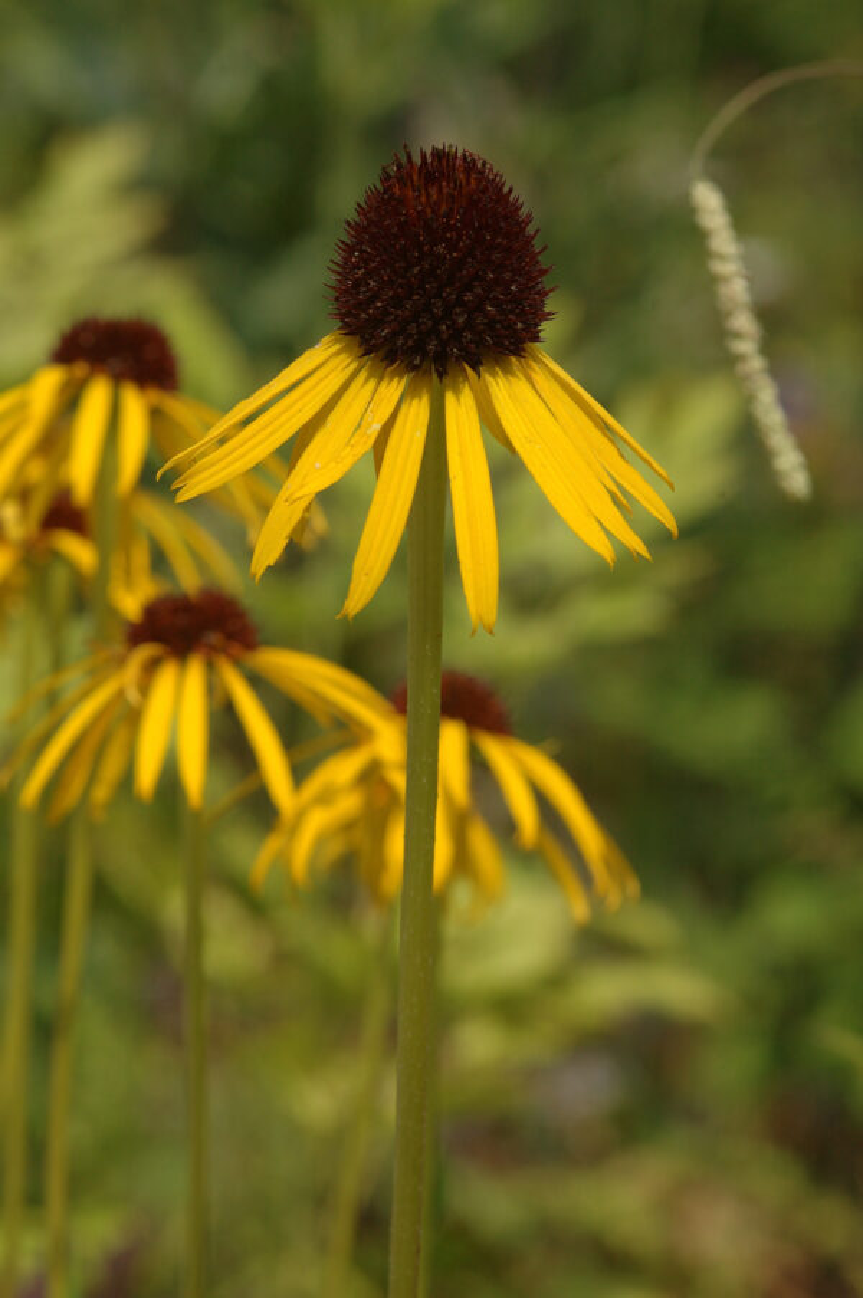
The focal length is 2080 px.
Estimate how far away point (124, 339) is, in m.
0.43
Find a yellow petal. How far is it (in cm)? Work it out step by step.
Pixel: (472, 500)
Edge pixels: (455, 368), (486, 630)
Size in pixels = √((486 − 455)² + (630 − 368)²) = 264 px
Real size ≈ 3.6 cm
Depth = focal length × real size ÷ size in pixels = 2080 × 3.6 ÷ 264 = 28.4 cm
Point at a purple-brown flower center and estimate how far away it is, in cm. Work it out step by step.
Pixel: (440, 266)
Edge pixels: (429, 154), (446, 370)
Size in pixels = √((446 − 429)² + (370 − 154)²) = 217 px
Real size ≈ 3.1 cm
Depth = focal length × real size ÷ size in pixels = 2080 × 3.1 ÷ 217 = 29.7 cm
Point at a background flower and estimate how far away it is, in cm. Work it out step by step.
Pixel: (463, 830)
Edge pixels: (297, 798), (601, 827)
Size in pixels = √((601 − 297)² + (827 − 798)²) = 305 px
Real size ≈ 6.1 cm
Depth = focal length × real size ÷ size in pixels = 2080 × 6.1 ÷ 305 = 41.6 cm
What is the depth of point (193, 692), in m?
0.38
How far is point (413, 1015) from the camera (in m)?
0.29
